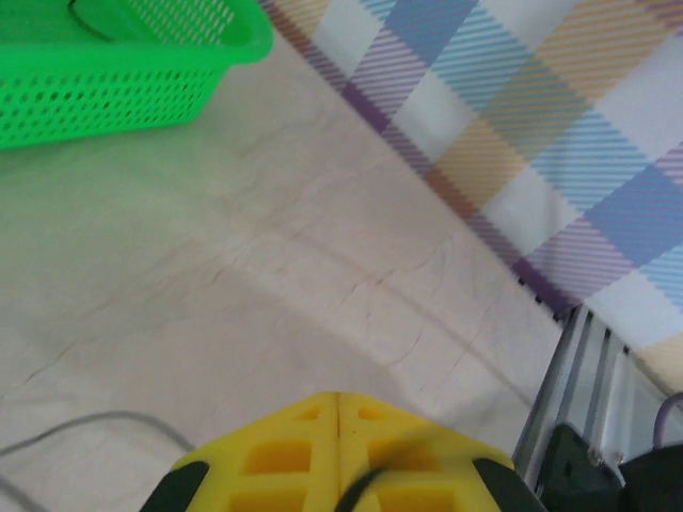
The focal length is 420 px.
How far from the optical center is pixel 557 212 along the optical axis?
512 mm

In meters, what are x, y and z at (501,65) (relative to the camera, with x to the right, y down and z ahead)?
(0.194, -0.225, 0.488)

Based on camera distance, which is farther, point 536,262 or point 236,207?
point 536,262

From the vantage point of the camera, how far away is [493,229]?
1.856 ft

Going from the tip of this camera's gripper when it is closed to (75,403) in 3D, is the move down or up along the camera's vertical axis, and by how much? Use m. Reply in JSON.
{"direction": "down", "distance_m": 0.037}

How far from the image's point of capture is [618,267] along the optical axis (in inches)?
19.51

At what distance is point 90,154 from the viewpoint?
29.4 centimetres

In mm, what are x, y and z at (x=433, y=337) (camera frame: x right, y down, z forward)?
(85, 69, 360)

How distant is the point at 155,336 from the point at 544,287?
0.493m

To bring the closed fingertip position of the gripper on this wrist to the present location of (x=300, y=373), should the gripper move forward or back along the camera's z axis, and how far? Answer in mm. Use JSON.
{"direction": "forward", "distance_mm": 185}

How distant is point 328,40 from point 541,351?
1.639 ft

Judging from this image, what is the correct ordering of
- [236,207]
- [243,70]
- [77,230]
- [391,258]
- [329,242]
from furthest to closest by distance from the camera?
[243,70]
[391,258]
[329,242]
[236,207]
[77,230]

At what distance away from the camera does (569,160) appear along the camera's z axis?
0.484 metres

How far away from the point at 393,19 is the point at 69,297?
1.651 feet

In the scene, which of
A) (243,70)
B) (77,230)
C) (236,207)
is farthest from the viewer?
(243,70)

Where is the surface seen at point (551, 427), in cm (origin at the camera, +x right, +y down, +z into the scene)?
(19.0, 15.0, 36.6)

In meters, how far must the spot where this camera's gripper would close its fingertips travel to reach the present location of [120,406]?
0.170

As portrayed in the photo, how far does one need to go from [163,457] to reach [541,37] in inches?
20.65

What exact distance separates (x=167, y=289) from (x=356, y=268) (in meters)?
0.160

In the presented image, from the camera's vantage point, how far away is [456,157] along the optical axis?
0.560 meters

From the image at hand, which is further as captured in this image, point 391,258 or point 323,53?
point 323,53

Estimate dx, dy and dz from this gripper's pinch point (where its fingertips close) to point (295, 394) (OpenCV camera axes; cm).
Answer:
(-2.7, 5.2, 17.4)

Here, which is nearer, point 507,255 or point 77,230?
point 77,230

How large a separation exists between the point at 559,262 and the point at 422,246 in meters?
0.224

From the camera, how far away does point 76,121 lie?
0.266 metres

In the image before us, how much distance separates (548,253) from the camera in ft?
1.759

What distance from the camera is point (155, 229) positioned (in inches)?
11.23
